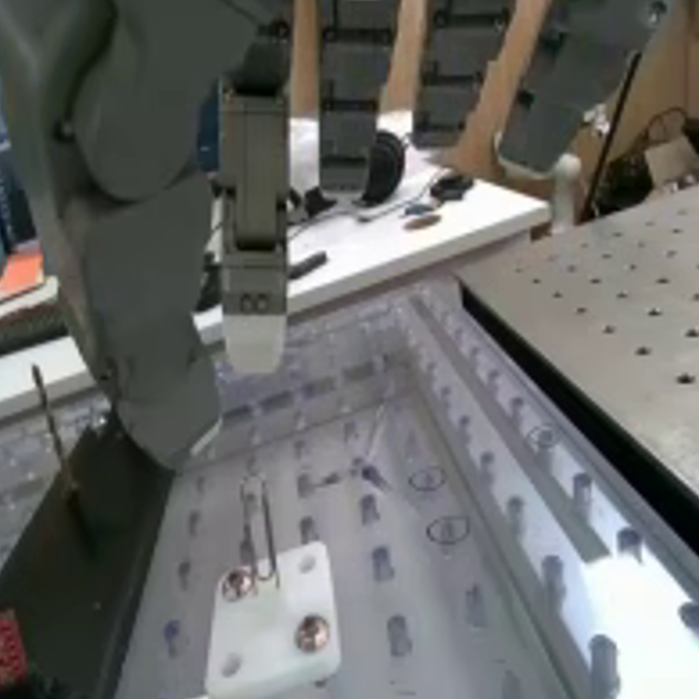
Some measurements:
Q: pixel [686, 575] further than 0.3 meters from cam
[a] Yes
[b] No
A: b
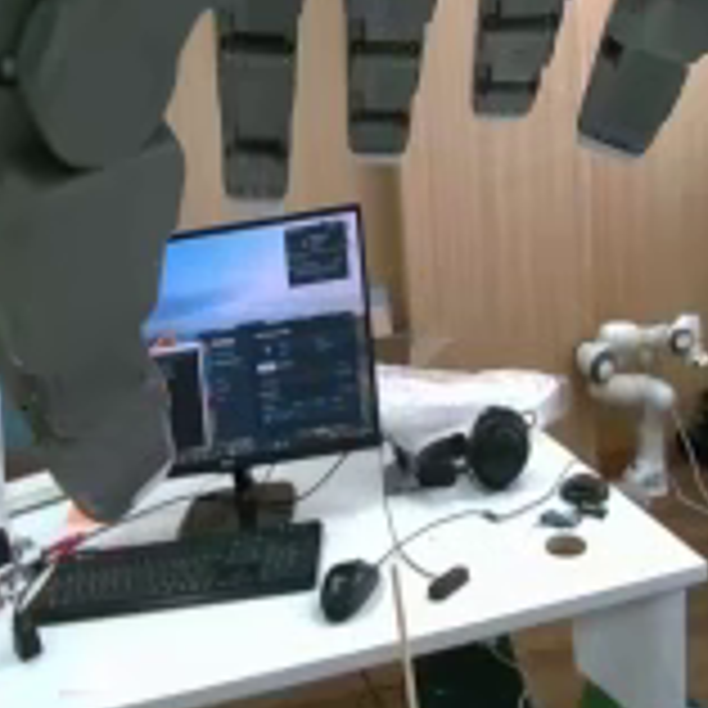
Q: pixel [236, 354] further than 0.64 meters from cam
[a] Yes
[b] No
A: a
